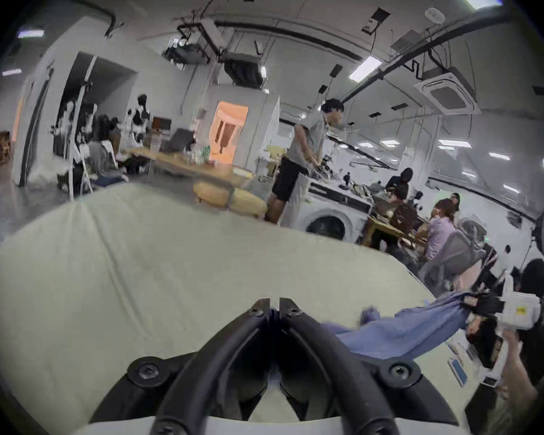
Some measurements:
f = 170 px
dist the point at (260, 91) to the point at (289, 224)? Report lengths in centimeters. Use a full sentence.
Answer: The real-world distance between the point at (260, 91) and the point at (289, 224) is approximately 568 cm.
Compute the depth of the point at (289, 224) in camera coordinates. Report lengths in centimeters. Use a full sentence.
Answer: The point at (289, 224) sits 143 cm from the camera.
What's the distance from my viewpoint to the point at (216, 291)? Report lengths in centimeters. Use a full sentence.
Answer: The point at (216, 291) appears at a camera distance of 40 cm.
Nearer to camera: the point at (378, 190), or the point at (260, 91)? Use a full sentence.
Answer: For the point at (378, 190) versus the point at (260, 91), closer to the camera is the point at (378, 190).
